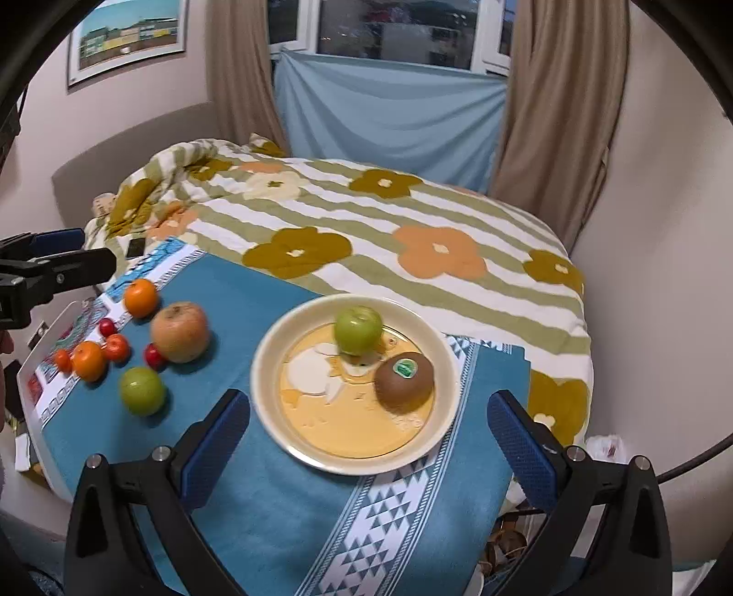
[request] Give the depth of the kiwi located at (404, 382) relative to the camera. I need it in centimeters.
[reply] 24.6 cm
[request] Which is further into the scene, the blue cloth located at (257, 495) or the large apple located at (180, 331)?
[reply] the large apple
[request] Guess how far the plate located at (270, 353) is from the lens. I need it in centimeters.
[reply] 27.6 cm
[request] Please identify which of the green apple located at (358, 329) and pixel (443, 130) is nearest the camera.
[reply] the green apple located at (358, 329)
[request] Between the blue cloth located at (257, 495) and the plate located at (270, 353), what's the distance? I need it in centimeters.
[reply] 14.4 cm
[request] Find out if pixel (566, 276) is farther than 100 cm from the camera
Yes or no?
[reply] no
